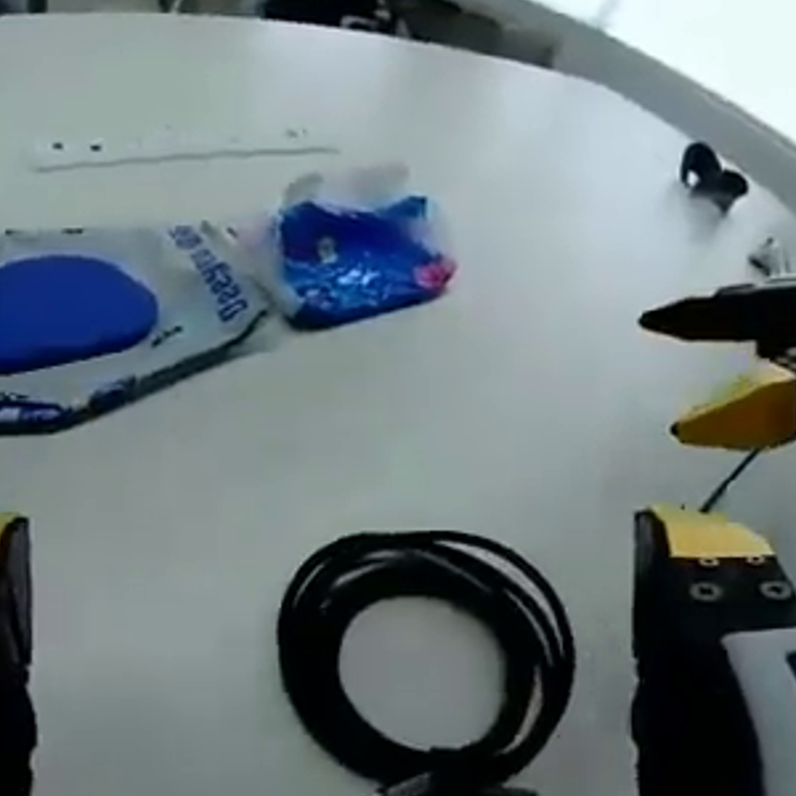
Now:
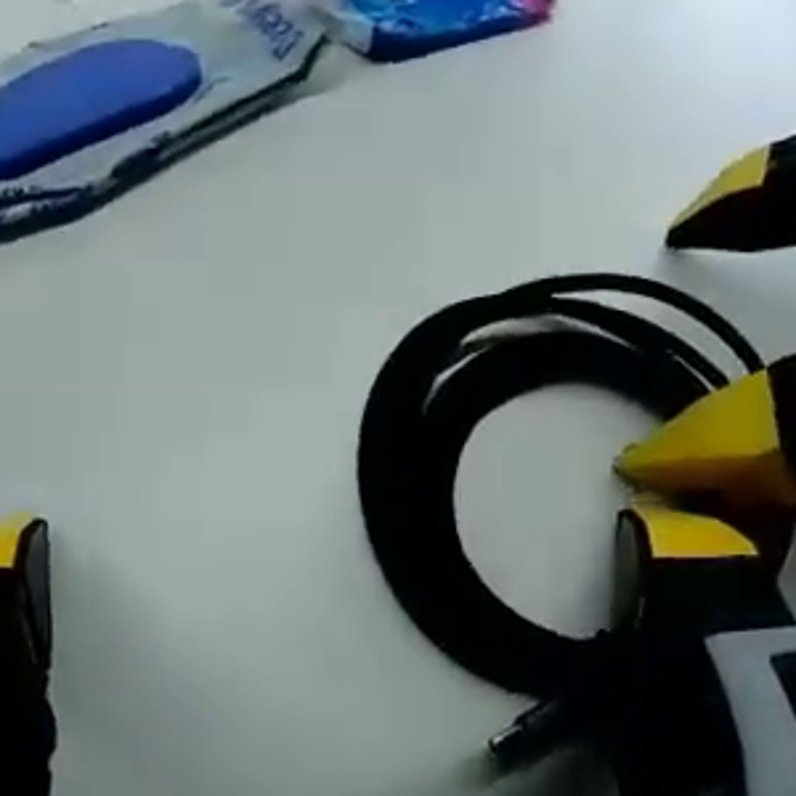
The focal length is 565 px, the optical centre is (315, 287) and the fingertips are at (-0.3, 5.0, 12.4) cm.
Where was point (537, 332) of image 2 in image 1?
[411, 566]
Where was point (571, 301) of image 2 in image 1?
[438, 548]
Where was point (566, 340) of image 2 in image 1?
[433, 573]
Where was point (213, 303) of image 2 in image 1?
[168, 531]
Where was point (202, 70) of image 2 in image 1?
[160, 313]
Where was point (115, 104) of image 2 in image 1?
[87, 333]
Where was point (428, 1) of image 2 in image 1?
[348, 275]
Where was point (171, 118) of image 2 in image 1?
[134, 357]
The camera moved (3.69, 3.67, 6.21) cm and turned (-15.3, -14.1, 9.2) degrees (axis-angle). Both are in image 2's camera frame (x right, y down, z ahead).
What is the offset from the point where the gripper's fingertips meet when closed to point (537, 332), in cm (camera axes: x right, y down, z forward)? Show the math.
In image 1: (411, 566)
Lens distortion: too large to triangulate
Estimated depth ≈ 14.8 cm
Right of the camera ≈ 6.2 cm
Down from the camera ≈ 1.3 cm
From the fingertips = (right, down, depth) - fingertips = (6.2, 1.3, 14.8) - (-0.3, 5.0, 12.4) = (6.5, -3.7, 2.4) cm
Between the fingers? no
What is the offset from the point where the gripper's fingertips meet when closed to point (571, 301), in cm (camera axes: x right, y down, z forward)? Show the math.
In image 1: (438, 548)
Lens distortion: too large to triangulate
Estimated depth ≈ 14.8 cm
Right of the camera ≈ 7.2 cm
Down from the camera ≈ 0.4 cm
From the fingertips = (right, down, depth) - fingertips = (7.2, 0.4, 14.8) - (-0.3, 5.0, 12.4) = (7.5, -4.6, 2.4) cm
Between the fingers? no
